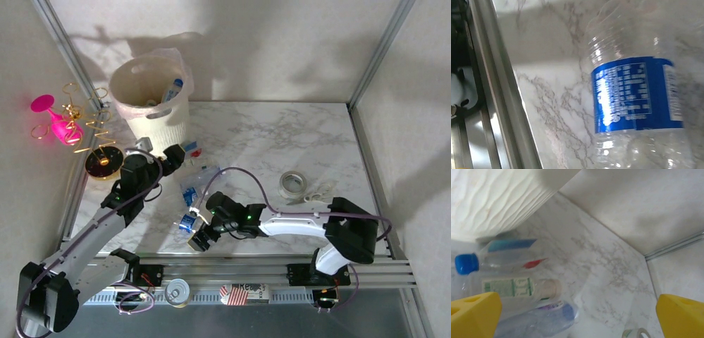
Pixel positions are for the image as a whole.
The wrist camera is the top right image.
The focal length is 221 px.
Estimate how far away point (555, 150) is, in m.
0.189
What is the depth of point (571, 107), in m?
0.196
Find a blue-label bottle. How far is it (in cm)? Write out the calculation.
Location: (637, 103)
Opposite edges: (594, 116), (680, 111)
Span in pixels = sqrt((680 - 594)**2 + (116 - 111)**2) = 86 px
True span ~ 5.1 cm
Depth = focal length * true span / span in pixels = 221 * 5.1 / 86 = 13.1 cm
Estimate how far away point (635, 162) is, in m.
0.118
